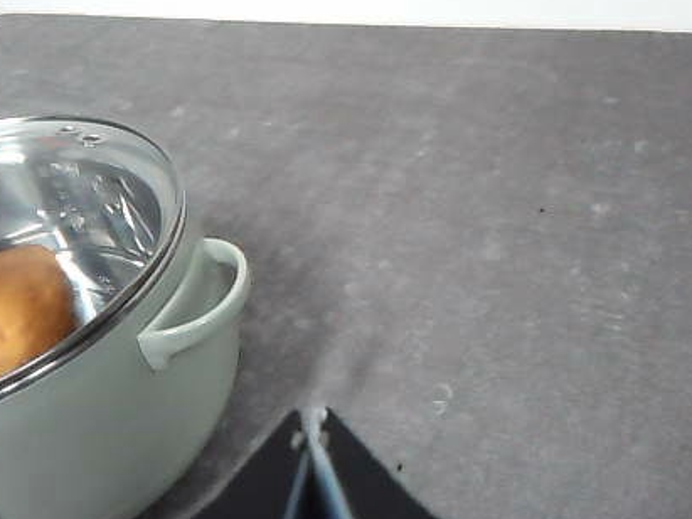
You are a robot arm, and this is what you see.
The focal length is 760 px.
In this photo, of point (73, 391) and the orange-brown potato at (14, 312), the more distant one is the orange-brown potato at (14, 312).
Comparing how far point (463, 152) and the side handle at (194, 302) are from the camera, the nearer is the side handle at (194, 302).
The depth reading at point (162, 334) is 0.336 m.
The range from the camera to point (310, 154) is 0.650 m.
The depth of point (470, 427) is 0.421 m.
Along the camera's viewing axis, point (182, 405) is 0.374 m out.
